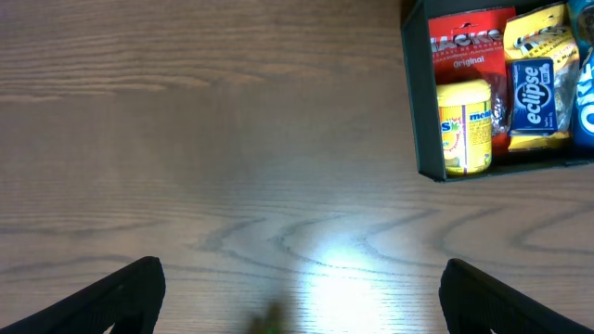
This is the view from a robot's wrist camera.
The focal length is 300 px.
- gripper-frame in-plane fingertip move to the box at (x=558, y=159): Right: 0.27 metres, down: 0.06 metres
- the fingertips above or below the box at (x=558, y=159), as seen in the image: Below
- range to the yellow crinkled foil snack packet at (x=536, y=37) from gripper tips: 0.37 metres
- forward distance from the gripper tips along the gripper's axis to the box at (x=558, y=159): 0.22 metres
